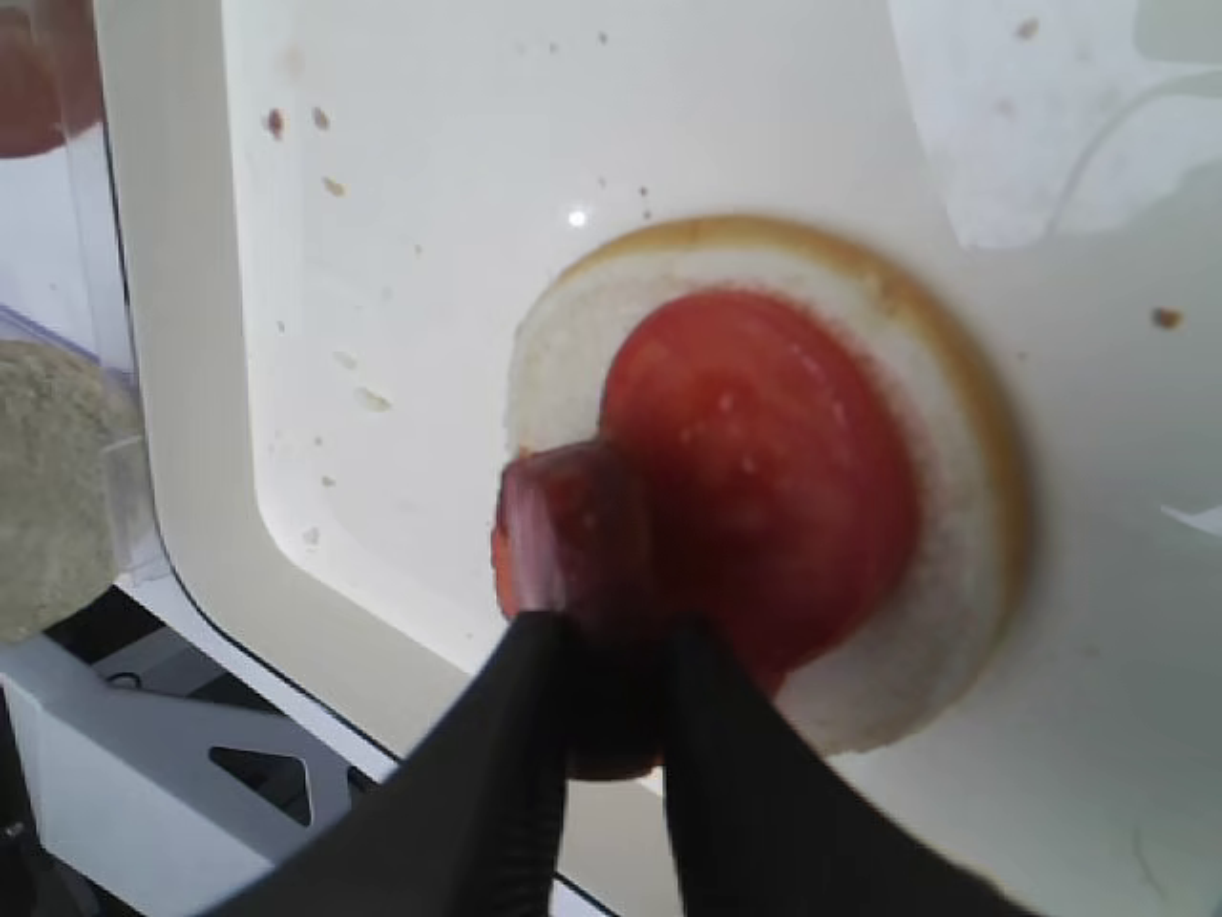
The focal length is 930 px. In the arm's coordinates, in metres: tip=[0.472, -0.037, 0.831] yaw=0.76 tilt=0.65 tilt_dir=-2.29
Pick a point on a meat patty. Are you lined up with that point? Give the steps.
Meat patty: pixel (575, 526)
Spot straight below the gripper: (614, 687)
Gap right in the picture: about -0.006 m
Gap up in the picture: about 0.021 m
Picture right, in the arm's axes = (cos(yaw), sin(yaw)) = (cos(0.76), sin(0.76)) = (0.725, 0.689)
Picture up, in the arm's axes = (-sin(yaw), cos(yaw)) = (-0.689, 0.725)
Move = gap right * picture right + gap up * picture up = -0.006 * (0.725, 0.689) + 0.021 * (-0.689, 0.725) = (-0.019, 0.011) m
Goal = tip + move = (0.472, -0.037) + (-0.019, 0.011) = (0.453, -0.026) m
Distance to move = sqrt((-0.019)^2 + 0.011^2) = 0.022 m
Lined up (within 0.02 m)? 0.022 >= 0.02, so no
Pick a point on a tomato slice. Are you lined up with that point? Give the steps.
Tomato slice: pixel (762, 480)
Spot straight below the gripper: (614, 687)
Gap right in the picture: about 0.002 m
Gap up in the picture: about 0.017 m
Picture right, in the arm's axes = (cos(yaw), sin(yaw)) = (cos(0.76), sin(0.76)) = (0.725, 0.689)
Picture up, in the arm's axes = (-sin(yaw), cos(yaw)) = (-0.689, 0.725)
Move = gap right * picture right + gap up * picture up = 0.002 * (0.725, 0.689) + 0.017 * (-0.689, 0.725) = (-0.010, 0.014) m
Goal = tip + move = (0.472, -0.037) + (-0.010, 0.014) = (0.462, -0.023) m
Distance to move = sqrt((-0.010)^2 + 0.014^2) = 0.017 m
Lined up (within 0.02 m)? 0.017 < 0.02, so yes
